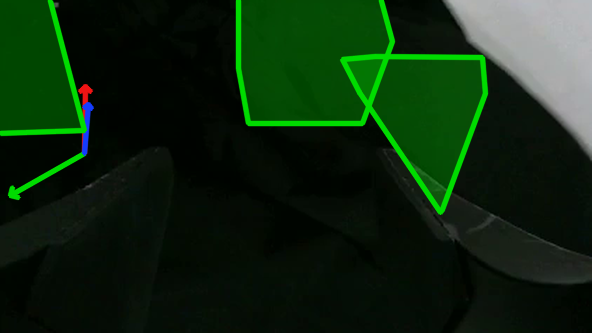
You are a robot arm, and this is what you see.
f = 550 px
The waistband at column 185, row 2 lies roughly 3.4 inches from the fingertips.
